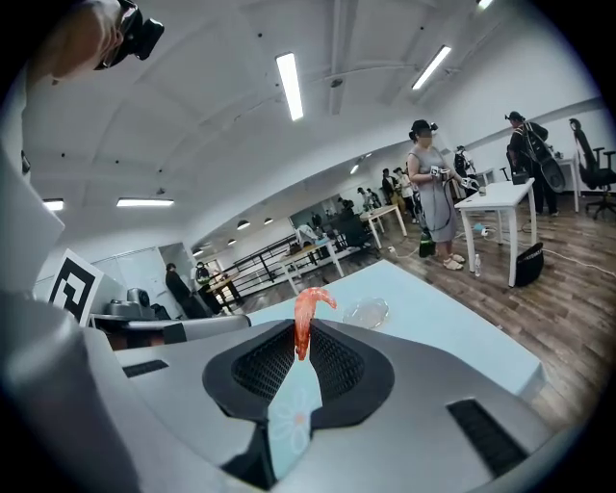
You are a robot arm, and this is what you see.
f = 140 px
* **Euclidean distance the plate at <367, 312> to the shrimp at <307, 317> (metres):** 0.5
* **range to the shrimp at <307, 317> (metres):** 0.1
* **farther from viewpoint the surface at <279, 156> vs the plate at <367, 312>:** surface at <279, 156>
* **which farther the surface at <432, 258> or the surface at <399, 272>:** surface at <432, 258>
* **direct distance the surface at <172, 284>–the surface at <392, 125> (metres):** 6.7
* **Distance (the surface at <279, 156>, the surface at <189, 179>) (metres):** 2.4
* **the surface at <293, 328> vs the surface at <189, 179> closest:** surface at <293, 328>
